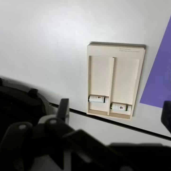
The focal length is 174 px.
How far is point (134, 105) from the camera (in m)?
0.678
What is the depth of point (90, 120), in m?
0.765
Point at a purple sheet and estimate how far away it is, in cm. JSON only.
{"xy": [161, 73], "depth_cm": 59.4}
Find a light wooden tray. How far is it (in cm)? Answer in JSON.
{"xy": [118, 50], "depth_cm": 56.5}
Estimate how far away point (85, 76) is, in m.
0.667
